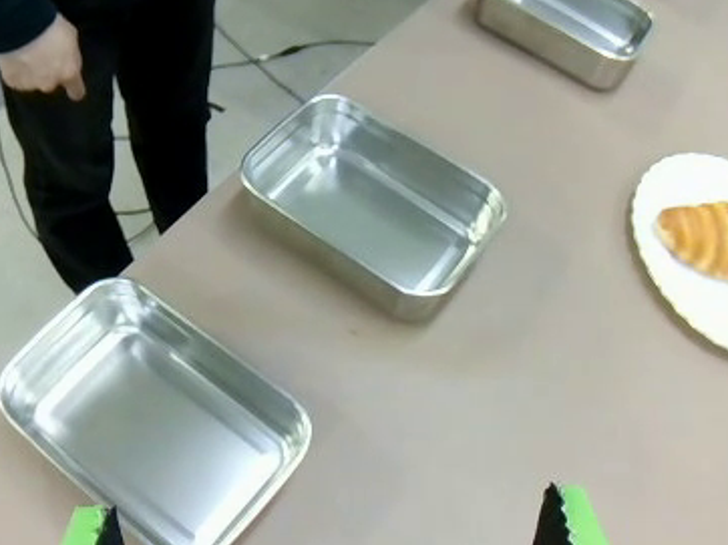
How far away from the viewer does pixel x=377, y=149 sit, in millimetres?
About 603 mm
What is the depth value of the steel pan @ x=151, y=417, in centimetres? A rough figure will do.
About 48 cm
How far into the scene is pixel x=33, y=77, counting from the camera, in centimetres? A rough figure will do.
About 72 cm
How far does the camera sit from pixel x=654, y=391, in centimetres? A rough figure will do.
About 55 cm
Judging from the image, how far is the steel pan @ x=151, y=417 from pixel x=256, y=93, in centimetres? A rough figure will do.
About 152 cm
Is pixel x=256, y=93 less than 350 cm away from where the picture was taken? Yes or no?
Yes
